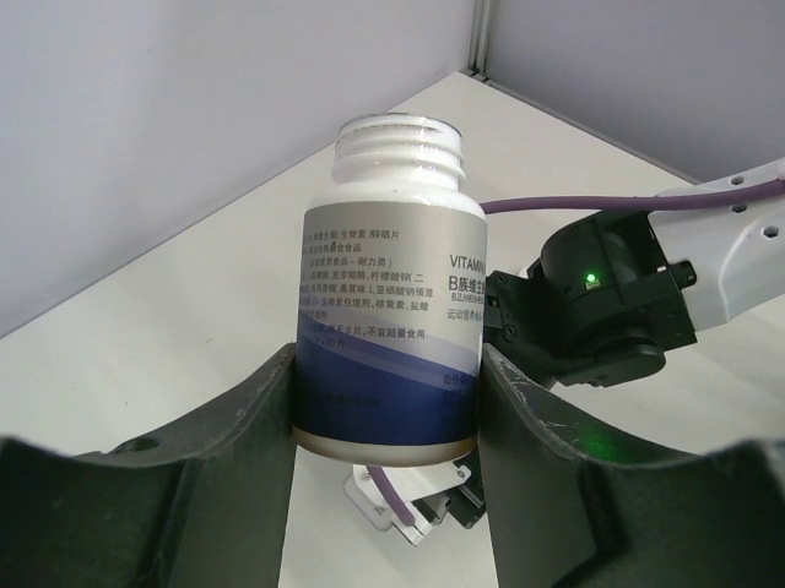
Does the white pill bottle at (394, 239) fit in 11 cm of space side to side? Yes or no?
yes
camera to the white pill bottle at (394, 239) distance pls
In cm, please.
about 10.9 cm
